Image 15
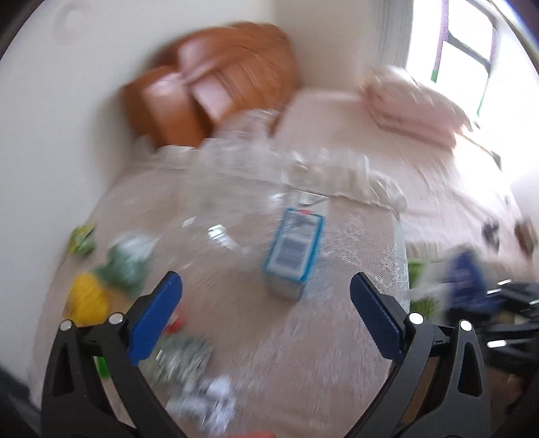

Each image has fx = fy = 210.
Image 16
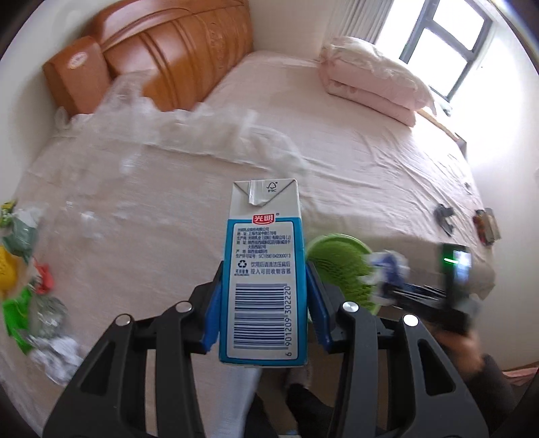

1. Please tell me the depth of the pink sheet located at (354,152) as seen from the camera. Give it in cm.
78.0
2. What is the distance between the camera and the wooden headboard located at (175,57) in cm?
50.3
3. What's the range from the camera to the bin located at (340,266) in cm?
67.7
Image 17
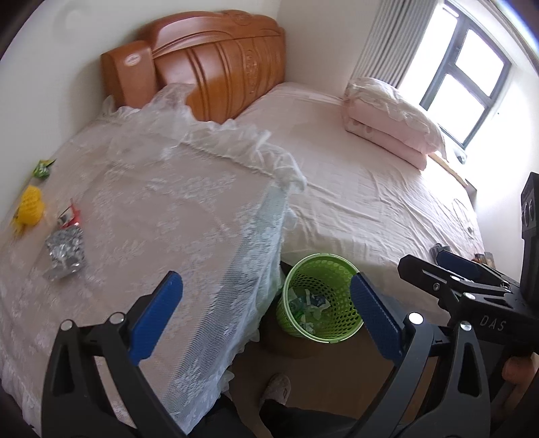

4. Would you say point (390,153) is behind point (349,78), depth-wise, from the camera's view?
nope
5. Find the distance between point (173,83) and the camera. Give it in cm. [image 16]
54.7
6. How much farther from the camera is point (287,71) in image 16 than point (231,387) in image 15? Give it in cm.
91.6
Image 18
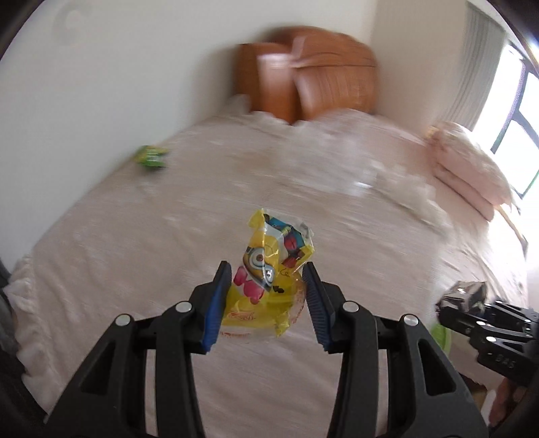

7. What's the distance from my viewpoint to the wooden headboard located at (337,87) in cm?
67.7
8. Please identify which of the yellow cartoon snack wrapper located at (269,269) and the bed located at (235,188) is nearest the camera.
yellow cartoon snack wrapper
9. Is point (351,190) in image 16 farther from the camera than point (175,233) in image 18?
yep
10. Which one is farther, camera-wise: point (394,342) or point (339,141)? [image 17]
point (339,141)
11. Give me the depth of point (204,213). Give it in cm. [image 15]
29.7
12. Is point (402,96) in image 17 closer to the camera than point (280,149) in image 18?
nope
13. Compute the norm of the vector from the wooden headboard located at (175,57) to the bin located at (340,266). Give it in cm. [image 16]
93.9
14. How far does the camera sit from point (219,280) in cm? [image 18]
9.7
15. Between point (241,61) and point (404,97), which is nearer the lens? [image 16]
point (404,97)
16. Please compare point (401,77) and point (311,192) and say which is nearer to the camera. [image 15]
point (311,192)
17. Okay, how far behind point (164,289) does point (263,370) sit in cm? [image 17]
72.5
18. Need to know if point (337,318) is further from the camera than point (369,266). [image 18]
nope
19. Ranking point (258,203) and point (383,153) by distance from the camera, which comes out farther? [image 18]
point (383,153)
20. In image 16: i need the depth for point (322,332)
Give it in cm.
6.9
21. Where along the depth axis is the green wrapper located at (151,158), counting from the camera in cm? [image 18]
32.4
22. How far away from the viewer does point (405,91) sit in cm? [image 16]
79.9
